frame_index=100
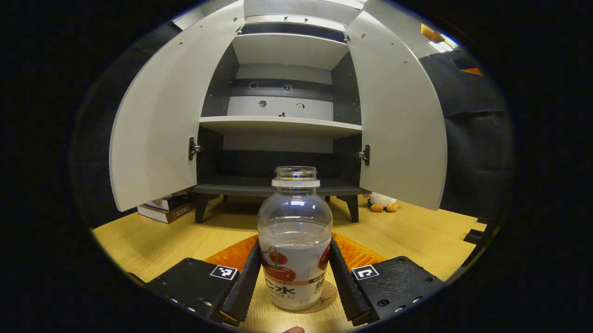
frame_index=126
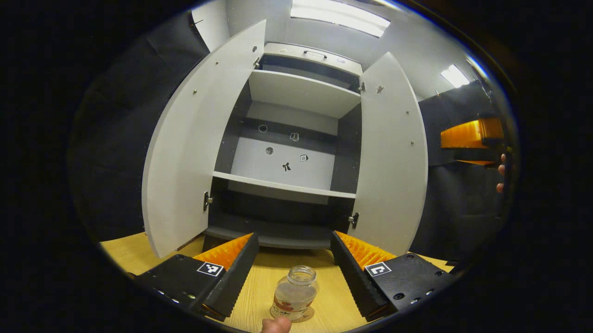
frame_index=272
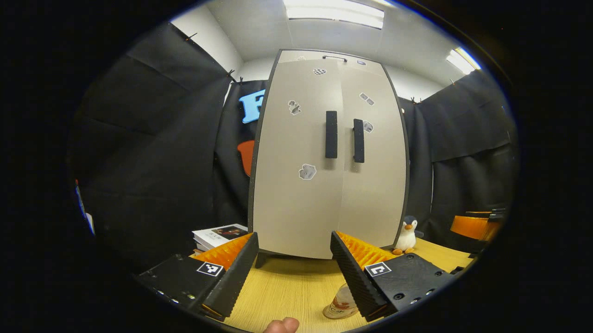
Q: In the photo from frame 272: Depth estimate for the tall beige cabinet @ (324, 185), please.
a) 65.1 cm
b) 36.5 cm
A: b
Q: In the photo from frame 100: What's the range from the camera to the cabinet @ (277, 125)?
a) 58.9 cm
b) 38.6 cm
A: b
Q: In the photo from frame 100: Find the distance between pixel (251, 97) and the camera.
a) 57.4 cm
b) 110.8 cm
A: a
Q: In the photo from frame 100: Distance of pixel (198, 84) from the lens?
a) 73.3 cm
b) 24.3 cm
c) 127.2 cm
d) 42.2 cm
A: b
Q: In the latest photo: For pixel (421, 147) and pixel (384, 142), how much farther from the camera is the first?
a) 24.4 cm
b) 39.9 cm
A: b
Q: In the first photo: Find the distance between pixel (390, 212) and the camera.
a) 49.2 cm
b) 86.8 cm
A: a
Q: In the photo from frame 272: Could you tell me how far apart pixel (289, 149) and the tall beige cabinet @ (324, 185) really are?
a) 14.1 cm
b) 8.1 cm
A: a
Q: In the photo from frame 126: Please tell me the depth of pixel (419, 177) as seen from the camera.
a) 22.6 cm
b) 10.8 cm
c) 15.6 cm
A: a
